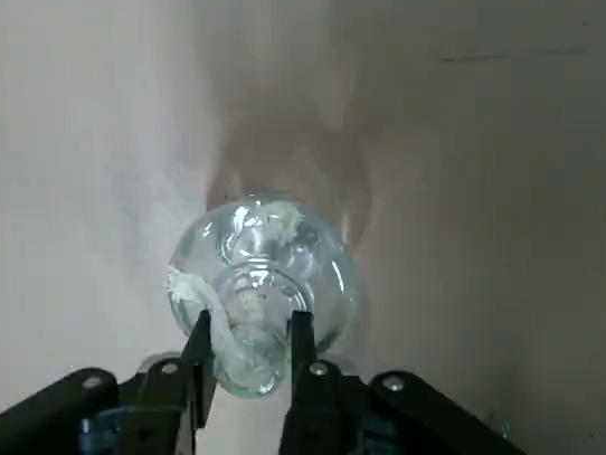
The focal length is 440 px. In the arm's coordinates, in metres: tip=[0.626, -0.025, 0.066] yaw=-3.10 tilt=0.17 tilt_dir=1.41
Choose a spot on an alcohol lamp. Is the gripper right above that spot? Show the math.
Alcohol lamp: pixel (257, 278)
Spot straight below the gripper: (257, 333)
Offset right in the image ≈ 0.000 m
Offset up in the image ≈ 0.014 m
Image right, in the arm's axes = (cos(yaw), sin(yaw)) = (cos(-3.10), sin(-3.10)) = (-0.999, -0.042)
Image up, in the arm's axes = (-sin(yaw), cos(yaw)) = (0.042, -0.999)
Move = offset right × image right + offset up × image up = 0.000 × (-0.999, -0.042) + 0.014 × (0.042, -0.999) = (0.001, -0.014) m
New position = tip + move = (0.626, -0.025) + (0.001, -0.014) = (0.627, -0.039) m
Distance to move = √(0.001² + (-0.014)²) = 0.014 m
Lined up (within 0.02 m)? 0.014 < 0.02, so yes
